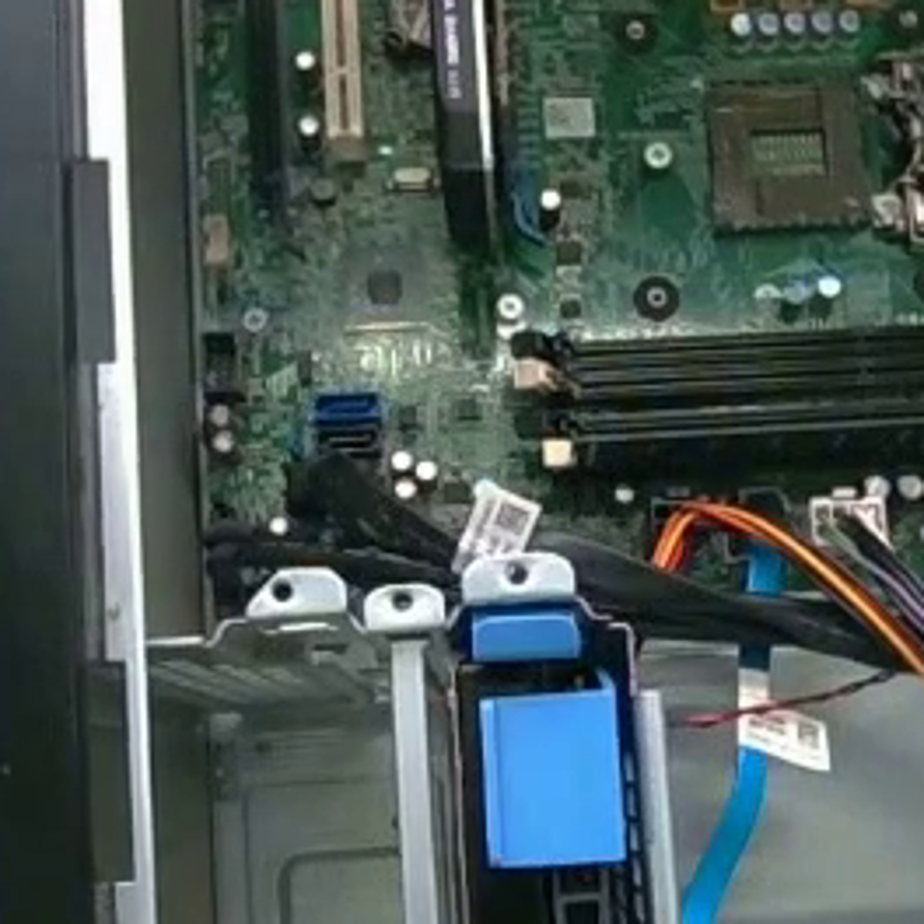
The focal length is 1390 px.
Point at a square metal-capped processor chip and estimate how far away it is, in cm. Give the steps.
Location: (785, 138)
Endpoints: (712, 158), (863, 154)
Apparent size = √((863 − 712)² + (158 − 154)²) = 151 px
Physical size ≈ 4.1 cm
Depth = focal length × physical size ÷ apparent size = 1390 × 4.1 ÷ 151 = 37.7 cm
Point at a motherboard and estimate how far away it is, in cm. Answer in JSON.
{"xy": [666, 148], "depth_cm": 37.3}
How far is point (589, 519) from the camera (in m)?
0.363
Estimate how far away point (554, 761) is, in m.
0.217
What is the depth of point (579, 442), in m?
0.345
